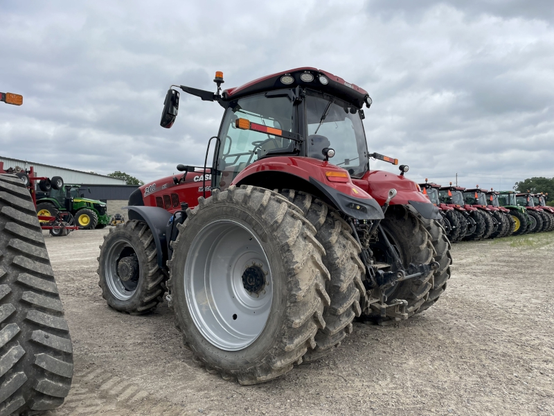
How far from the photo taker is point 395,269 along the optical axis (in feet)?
11.7

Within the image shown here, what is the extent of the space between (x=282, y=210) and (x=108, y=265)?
9.77 feet

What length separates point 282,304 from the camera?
8.10 ft

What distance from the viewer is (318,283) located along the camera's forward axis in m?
2.45

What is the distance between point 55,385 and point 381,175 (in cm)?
309

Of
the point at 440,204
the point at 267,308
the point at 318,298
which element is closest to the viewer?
the point at 318,298

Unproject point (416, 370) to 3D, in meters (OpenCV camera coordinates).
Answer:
(1.02, 1.18, 2.90)

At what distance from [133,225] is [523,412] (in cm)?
379

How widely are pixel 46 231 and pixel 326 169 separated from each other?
18614 mm

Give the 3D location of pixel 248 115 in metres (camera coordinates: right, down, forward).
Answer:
(-0.27, -0.90, 3.87)

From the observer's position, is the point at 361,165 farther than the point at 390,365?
Yes

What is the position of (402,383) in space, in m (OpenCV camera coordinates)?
(0.85, 1.18, 2.69)

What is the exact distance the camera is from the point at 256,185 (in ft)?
10.9

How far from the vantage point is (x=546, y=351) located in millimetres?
3320

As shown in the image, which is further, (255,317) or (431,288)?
(431,288)

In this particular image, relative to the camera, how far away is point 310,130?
348 centimetres

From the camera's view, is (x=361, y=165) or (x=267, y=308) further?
(x=361, y=165)

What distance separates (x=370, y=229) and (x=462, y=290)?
3.42 m

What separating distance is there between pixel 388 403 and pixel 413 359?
0.81 m

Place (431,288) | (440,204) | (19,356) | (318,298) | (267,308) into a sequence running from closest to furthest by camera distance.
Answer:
(19,356), (318,298), (267,308), (431,288), (440,204)

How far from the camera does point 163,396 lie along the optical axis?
2469mm

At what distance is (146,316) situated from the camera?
428 centimetres

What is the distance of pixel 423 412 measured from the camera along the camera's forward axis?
231 centimetres
